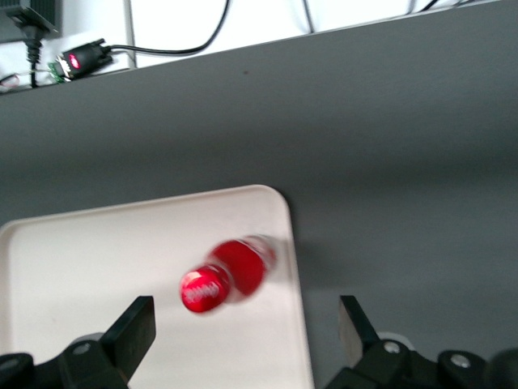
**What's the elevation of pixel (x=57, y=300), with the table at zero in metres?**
0.000 meters

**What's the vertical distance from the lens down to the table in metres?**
0.362 meters

